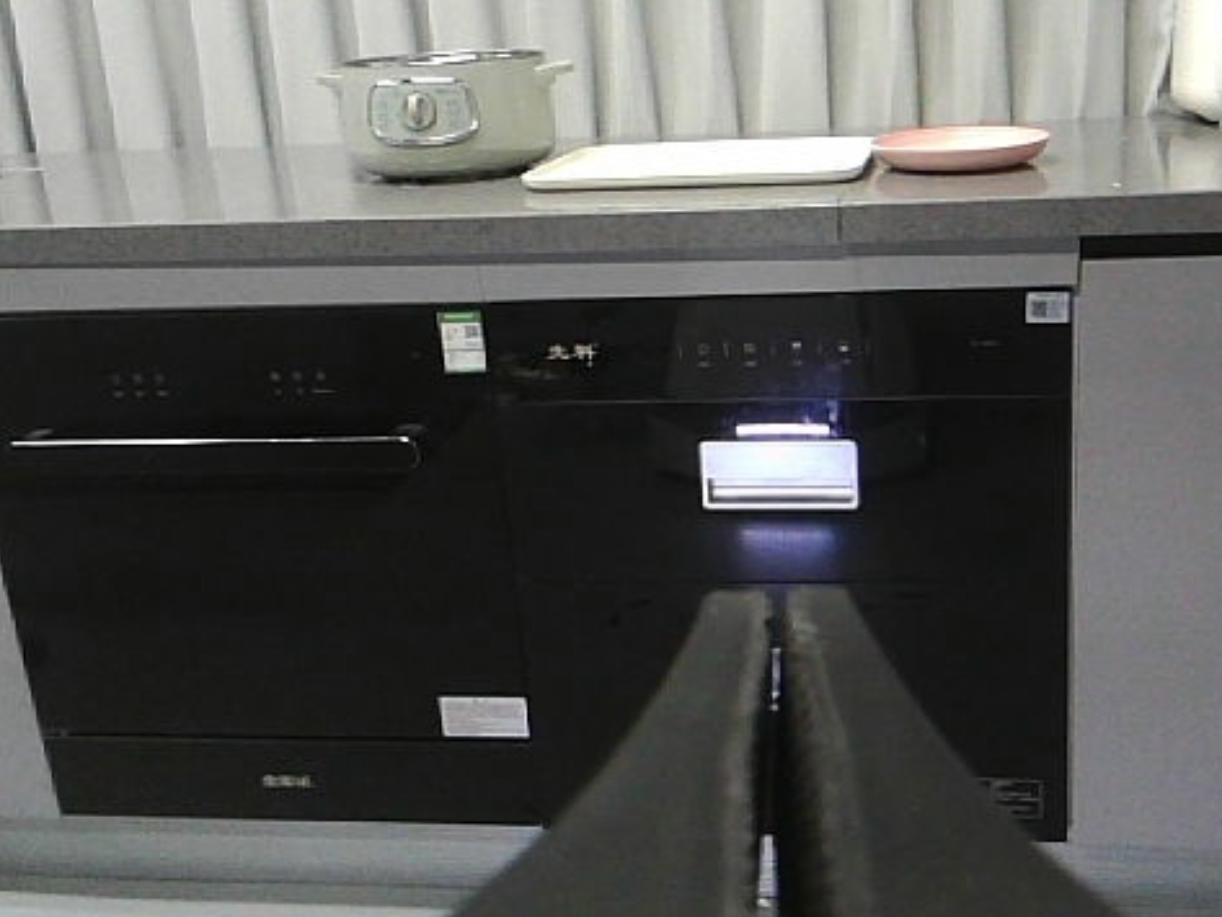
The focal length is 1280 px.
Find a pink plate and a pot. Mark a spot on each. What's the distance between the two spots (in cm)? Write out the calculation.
Pink plate: at (939, 148), depth ≈ 133.7 cm
Pot: at (422, 114), depth ≈ 142.9 cm
Offset across the image ≈ 56.7 cm
Depth offset = 142.9 - 133.7 = 9.2 cm
Straight-line distance = √(offset across the image² + depth offset²) = √(56.7² + 9.2²) = 57.4 cm
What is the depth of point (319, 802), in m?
1.512
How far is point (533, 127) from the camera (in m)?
1.510
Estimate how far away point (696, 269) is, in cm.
126.3
